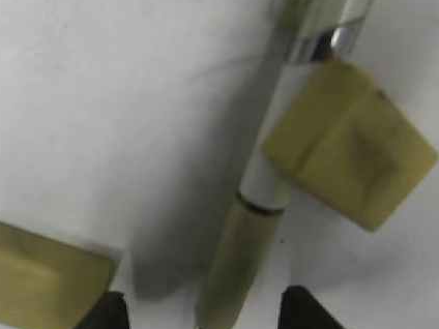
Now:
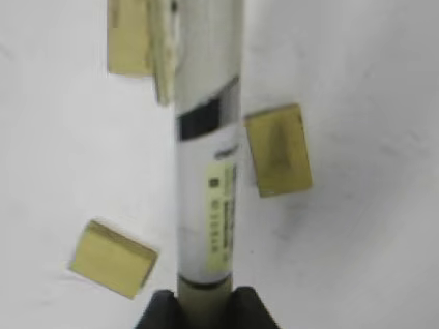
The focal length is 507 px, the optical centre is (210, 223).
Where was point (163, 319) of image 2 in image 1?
on the gripper
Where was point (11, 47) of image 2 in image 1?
out of view
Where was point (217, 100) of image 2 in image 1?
moved
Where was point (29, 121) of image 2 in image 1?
out of view
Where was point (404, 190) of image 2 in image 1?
out of view
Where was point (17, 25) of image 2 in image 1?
out of view
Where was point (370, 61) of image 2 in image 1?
out of view
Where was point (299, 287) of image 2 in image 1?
[363, 288]
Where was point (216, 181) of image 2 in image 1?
moved
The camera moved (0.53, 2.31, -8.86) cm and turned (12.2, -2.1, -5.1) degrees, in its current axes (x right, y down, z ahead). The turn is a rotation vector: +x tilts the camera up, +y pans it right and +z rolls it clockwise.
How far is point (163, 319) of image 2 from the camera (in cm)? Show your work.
Same point in image 1: it moves with the camera, so can't triangulate
Estimated depth: about 10.2 cm
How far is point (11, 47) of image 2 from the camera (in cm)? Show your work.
Same point in image 1: out of view, so can't triangulate
Estimated depth: about 18.4 cm
